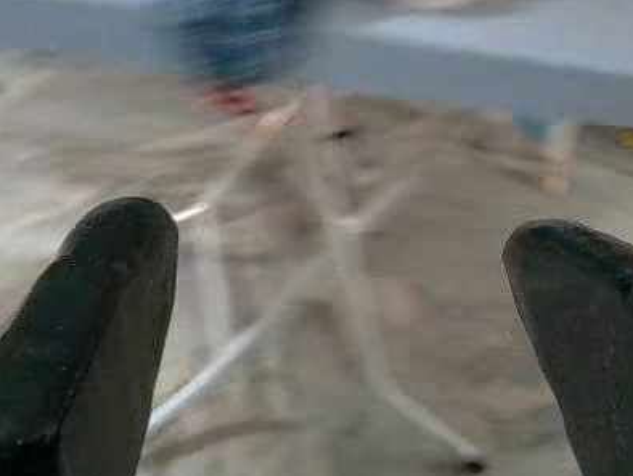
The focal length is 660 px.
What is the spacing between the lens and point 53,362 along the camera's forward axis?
6.1cm

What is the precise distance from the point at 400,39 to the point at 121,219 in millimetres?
322

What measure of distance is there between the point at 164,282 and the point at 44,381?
3.7cm

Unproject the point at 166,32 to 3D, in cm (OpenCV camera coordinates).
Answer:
(-7.7, -10.5, 33.3)

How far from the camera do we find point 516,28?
0.45 m

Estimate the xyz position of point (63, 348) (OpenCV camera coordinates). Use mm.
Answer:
(-24, 10, 62)

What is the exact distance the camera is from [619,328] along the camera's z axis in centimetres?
7.3

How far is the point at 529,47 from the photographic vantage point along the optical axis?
423 mm

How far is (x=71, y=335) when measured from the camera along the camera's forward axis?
63mm

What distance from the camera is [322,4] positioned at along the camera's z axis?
0.39m

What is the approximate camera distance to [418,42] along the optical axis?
0.38 metres

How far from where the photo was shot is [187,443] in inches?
38.40

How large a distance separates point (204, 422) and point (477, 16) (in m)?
0.76

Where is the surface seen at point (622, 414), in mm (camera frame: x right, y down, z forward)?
(33, 19, 73)

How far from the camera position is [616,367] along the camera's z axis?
7.4cm
